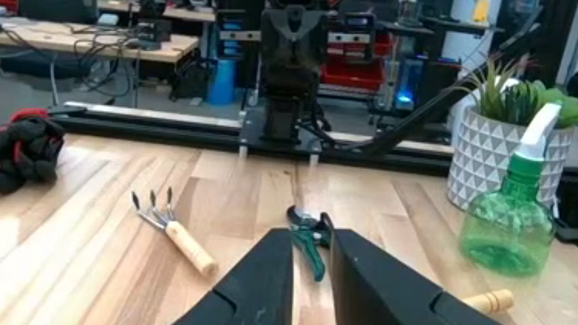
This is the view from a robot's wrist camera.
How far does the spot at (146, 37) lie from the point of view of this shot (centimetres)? 225.1 centimetres.
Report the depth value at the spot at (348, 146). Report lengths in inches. 30.7 inches.
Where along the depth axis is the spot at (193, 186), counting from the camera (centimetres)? 62.1 centimetres.
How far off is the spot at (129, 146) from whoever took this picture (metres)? 0.728 metres.
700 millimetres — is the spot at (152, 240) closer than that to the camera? Yes.
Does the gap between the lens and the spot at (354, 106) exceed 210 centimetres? Yes.
